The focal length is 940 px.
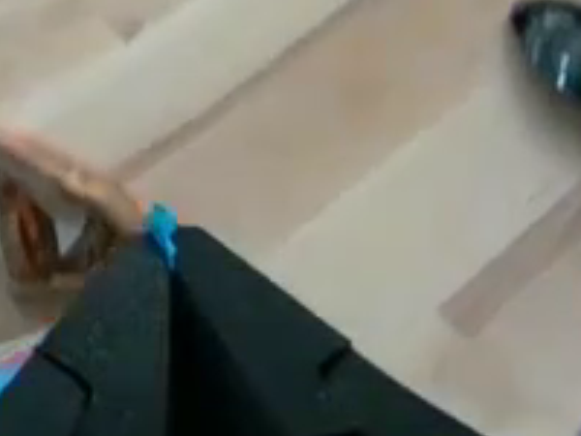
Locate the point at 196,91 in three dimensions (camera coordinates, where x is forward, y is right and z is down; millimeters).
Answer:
(319, -32, -43)

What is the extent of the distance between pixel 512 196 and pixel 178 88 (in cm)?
11.2

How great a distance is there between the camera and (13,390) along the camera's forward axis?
0.068 metres

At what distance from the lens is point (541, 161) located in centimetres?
33.2

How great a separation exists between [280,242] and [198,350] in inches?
8.58

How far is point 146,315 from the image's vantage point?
8.3cm

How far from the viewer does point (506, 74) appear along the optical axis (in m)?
0.345

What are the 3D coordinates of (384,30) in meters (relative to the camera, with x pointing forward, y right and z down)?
(0.345, 0.032, -0.067)

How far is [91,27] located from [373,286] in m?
0.129

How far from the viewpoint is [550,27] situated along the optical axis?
34.2 centimetres

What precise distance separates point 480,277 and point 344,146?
0.057 m

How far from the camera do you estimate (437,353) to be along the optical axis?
296 millimetres

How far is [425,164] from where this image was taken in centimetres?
32.3

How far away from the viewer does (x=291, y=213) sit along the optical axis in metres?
0.306

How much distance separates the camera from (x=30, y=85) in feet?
1.013

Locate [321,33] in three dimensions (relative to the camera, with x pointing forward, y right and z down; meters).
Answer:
(0.340, 0.010, -0.065)
